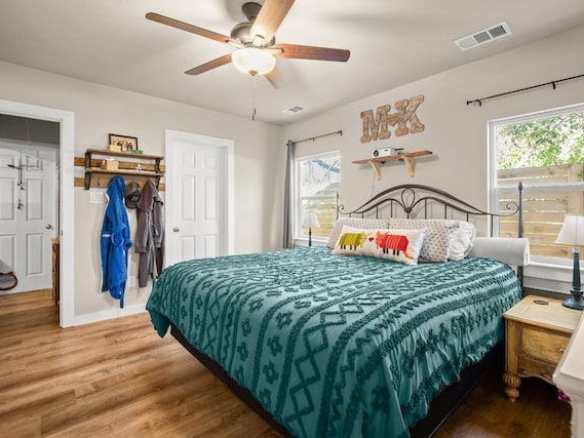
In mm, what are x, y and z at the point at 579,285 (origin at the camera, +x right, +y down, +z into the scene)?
(1873, 434, 2020)

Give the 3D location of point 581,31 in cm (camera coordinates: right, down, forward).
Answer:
(214, -139, 229)

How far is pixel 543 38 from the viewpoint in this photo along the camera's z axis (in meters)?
2.45

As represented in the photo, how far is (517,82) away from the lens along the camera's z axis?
2.61m

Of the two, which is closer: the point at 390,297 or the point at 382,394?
the point at 382,394

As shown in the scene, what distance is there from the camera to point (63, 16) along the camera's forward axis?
2.27 m

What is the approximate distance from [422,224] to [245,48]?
1.98 m

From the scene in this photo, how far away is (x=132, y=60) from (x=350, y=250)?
8.54 feet

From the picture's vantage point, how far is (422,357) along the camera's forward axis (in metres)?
1.25

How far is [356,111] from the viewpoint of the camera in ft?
12.8

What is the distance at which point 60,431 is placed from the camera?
172cm

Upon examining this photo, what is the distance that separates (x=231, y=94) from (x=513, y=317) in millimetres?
3407

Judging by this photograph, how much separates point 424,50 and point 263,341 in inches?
104

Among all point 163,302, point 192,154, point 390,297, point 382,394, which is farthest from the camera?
point 192,154

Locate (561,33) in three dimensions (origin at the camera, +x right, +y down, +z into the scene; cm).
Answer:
(206, -142, 237)

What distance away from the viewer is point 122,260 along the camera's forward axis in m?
3.50

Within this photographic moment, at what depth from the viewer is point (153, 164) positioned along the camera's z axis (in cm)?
383

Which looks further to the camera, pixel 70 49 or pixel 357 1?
pixel 70 49

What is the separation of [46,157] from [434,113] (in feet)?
17.7

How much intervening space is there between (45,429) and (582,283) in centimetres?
357

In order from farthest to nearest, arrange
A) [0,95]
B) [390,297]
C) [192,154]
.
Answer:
[192,154] > [0,95] > [390,297]

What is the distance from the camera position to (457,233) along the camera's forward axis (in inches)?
103
